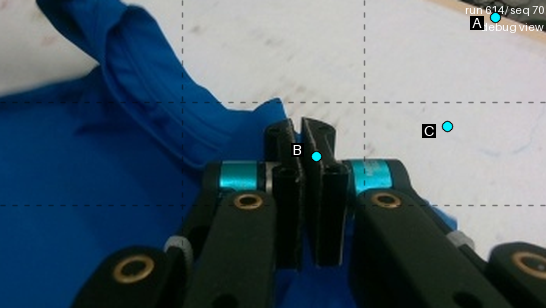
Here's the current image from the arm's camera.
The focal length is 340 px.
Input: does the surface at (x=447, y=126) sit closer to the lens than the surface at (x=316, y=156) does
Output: No.
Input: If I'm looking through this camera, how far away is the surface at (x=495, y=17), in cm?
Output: 39.9
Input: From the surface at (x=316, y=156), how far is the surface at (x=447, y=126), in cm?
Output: 21.9
